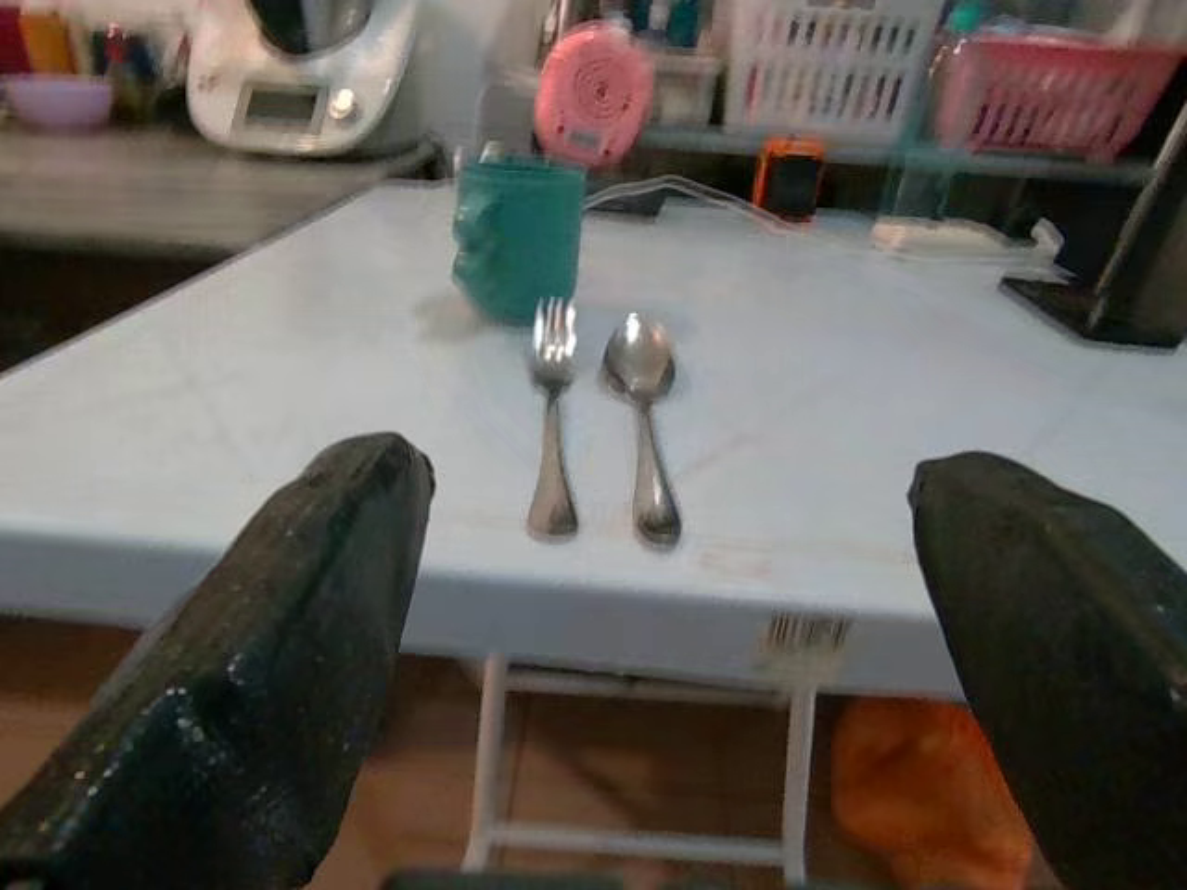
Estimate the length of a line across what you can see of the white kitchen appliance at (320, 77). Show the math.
Real size ≈ 28.9 cm
Opposite edges: (188, 77), (408, 77)
Size in the image = 408 - 188 = 220 px
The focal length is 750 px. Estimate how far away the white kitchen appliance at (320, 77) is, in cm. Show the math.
Depth = focal length × real size / size in the image = 750 × 28.9 / 220 = 98.5 cm
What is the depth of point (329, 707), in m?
0.07
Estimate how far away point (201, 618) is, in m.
0.06
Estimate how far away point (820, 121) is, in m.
0.88
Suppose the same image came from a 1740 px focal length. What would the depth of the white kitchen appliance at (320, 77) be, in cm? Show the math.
Depth = focal length × real size / size in the image = 1740 × 28.9 / 220 = 228.6 cm
